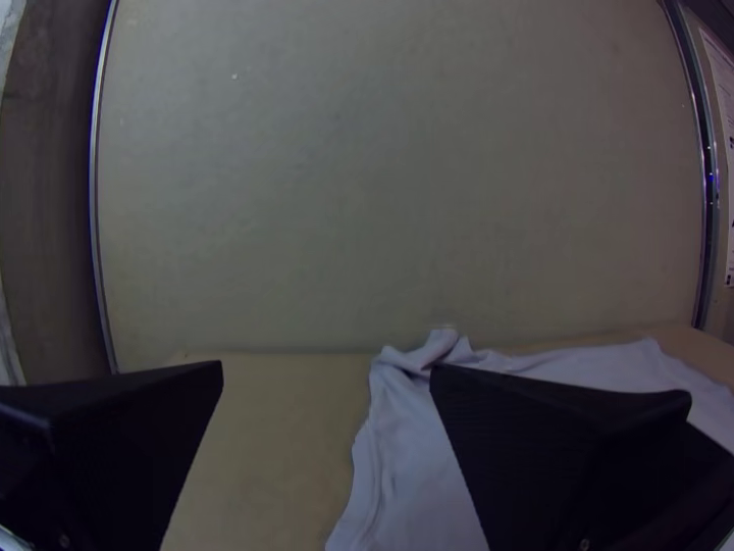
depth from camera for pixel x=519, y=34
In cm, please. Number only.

52.6

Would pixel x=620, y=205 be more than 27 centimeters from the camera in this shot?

yes

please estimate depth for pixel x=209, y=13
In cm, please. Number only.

44.8

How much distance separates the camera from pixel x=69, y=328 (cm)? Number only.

45.7

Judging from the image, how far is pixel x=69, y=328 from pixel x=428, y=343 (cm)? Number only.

61.9

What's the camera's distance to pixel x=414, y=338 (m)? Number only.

0.609

